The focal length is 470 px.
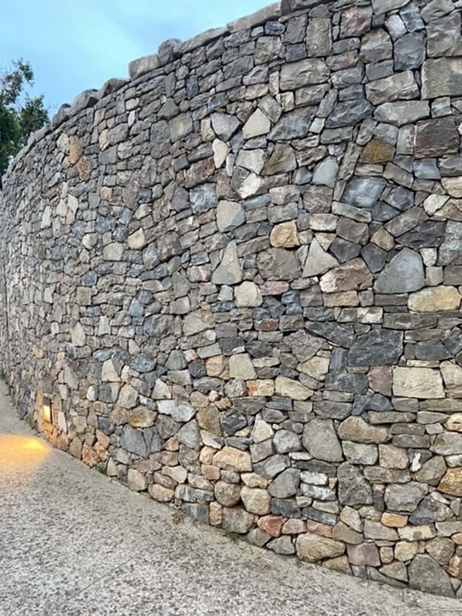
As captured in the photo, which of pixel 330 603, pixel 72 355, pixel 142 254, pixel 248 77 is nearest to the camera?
pixel 330 603

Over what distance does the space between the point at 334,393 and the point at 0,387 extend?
6.06 meters

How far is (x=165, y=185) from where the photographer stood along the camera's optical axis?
3441mm

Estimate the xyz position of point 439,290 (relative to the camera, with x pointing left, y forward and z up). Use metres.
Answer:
(-1.12, 2.49, 0.09)

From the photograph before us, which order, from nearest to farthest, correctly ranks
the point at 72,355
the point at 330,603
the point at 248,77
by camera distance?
the point at 330,603, the point at 248,77, the point at 72,355

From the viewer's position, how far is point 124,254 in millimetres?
3789

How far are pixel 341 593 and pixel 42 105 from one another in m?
12.4

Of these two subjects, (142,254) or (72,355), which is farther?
(72,355)

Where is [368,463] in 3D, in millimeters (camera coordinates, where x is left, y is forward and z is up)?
(-780, 2641, -883)

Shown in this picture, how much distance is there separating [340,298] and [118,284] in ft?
6.38

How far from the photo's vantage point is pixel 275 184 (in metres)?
2.88

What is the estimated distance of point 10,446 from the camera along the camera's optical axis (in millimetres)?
4789

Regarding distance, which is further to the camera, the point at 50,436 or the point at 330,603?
the point at 50,436

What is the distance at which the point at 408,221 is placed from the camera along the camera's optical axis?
2555 mm

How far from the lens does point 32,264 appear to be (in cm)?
528

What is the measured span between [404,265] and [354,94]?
3.30 ft

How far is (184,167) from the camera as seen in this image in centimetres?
331

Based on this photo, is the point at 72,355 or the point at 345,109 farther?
the point at 72,355

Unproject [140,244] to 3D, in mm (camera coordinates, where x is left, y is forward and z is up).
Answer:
(704, 3637, 499)

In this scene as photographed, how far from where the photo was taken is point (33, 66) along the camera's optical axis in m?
11.8

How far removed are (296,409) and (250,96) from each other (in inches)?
77.7

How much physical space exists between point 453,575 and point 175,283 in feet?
8.02

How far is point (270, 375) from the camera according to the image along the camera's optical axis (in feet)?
9.59
